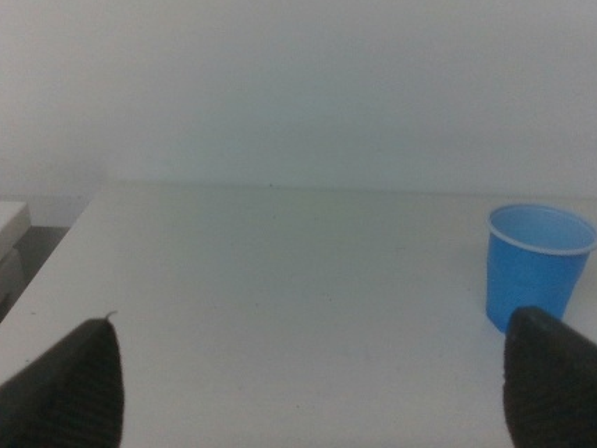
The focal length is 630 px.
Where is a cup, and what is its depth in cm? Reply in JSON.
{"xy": [539, 266], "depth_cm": 39.9}
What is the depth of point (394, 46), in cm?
58.8
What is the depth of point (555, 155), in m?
0.640
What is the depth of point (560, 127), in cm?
62.7
